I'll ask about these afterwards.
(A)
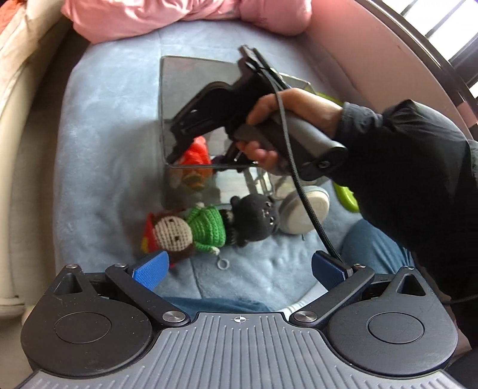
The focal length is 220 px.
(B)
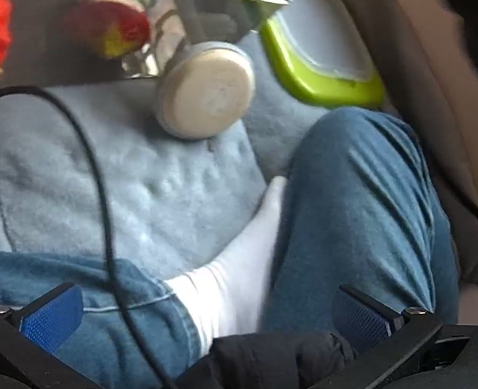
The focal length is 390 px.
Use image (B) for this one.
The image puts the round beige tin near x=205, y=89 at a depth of 339 millimetres.
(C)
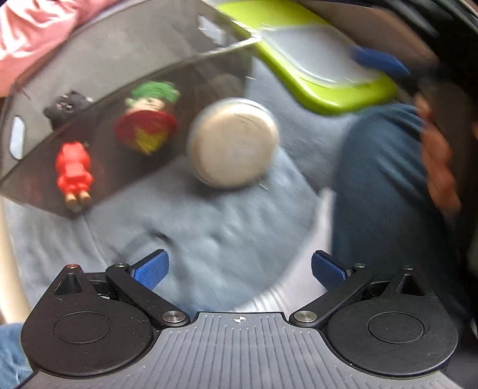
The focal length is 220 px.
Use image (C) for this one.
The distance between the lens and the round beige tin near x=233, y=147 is 211 millimetres.
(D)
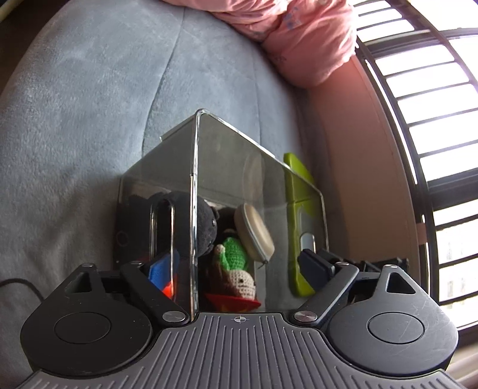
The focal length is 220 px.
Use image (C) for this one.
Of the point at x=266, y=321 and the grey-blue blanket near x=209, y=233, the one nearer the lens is the point at x=266, y=321.
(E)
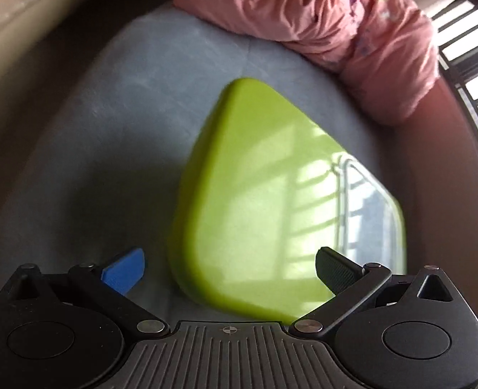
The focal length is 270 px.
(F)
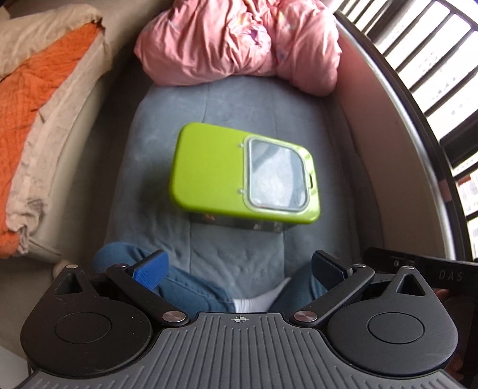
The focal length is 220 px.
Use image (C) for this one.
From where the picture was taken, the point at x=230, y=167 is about 225 millimetres away.
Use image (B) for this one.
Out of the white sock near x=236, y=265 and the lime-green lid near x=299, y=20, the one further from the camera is the lime-green lid.
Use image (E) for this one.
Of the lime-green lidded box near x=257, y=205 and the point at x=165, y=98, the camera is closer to the lime-green lidded box near x=257, y=205.
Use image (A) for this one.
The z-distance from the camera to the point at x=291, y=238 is 397 millimetres.
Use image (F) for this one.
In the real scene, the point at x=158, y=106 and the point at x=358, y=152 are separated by 783 millimetres, point to point.
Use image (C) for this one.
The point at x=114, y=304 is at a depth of 62 millimetres.
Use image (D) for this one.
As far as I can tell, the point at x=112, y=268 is 183 millimetres from the camera.
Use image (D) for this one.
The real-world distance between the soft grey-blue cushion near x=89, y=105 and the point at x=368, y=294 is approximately 282 millimetres.
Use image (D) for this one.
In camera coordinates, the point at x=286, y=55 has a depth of 654 millimetres.
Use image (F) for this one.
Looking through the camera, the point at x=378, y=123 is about 703 millimetres away.
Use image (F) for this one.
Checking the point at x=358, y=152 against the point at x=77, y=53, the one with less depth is the point at x=77, y=53.
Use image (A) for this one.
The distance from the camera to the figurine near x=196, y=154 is 286 millimetres.
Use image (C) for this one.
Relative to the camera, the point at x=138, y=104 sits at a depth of 160 millimetres.
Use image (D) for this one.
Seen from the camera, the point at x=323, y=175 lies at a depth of 710 millimetres.
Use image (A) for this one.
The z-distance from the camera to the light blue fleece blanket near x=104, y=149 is 314 millimetres.
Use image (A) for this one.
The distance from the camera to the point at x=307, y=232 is 393 millimetres.
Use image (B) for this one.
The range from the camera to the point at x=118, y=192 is 329 millimetres.
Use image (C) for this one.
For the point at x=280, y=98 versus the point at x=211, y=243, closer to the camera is the point at x=211, y=243.
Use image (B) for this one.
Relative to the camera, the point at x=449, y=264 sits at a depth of 417 millimetres.
